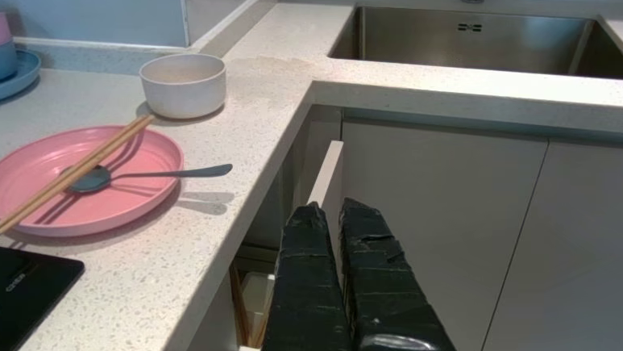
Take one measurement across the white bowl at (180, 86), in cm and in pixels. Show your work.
Actual size ≈ 10.2 cm
Opposite edges: (143, 86), (225, 86)
Size in pixels = 225 - 143 = 82 px
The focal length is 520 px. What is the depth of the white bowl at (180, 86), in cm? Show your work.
Distance = focal length · actual size / size in pixels = 520 · 10.2 / 82 = 64.7 cm
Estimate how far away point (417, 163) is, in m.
0.86
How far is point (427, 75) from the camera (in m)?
0.80
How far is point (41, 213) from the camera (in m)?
0.50
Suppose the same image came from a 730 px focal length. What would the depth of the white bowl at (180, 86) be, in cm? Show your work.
Distance = focal length · actual size / size in pixels = 730 · 10.2 / 82 = 90.8 cm
